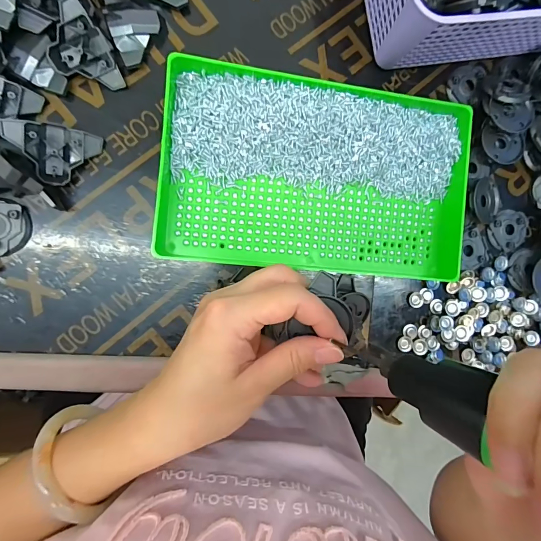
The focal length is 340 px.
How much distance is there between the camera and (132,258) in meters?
0.286

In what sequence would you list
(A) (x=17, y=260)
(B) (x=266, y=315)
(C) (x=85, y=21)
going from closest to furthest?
(B) (x=266, y=315) → (C) (x=85, y=21) → (A) (x=17, y=260)

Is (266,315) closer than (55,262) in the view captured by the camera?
Yes

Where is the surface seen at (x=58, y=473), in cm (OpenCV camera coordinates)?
(-11.9, 11.5, 20.6)

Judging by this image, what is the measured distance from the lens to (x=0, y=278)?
0.277 meters

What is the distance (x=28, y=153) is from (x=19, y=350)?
15.0cm

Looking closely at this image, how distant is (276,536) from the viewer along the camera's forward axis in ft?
0.684

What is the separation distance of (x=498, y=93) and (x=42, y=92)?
0.376 metres

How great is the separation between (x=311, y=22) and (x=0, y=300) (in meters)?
0.339

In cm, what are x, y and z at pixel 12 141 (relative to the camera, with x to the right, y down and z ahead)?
(-18.1, -9.1, 25.1)

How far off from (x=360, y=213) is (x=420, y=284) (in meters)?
0.090

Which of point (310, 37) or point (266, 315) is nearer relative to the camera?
point (266, 315)

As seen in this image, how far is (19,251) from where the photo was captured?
277 mm

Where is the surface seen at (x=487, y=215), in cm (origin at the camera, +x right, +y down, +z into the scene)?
(20.5, -5.2, 30.8)

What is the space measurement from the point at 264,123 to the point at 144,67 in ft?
0.368

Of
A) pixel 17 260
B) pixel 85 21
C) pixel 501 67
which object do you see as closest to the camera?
pixel 85 21

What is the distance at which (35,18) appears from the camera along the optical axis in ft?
0.835

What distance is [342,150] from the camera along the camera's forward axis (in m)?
0.269

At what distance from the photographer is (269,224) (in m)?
0.285

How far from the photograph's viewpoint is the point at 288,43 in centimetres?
29.1

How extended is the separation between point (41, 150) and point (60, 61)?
0.070 m

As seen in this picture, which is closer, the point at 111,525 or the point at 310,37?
the point at 111,525

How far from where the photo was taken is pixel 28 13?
250 mm
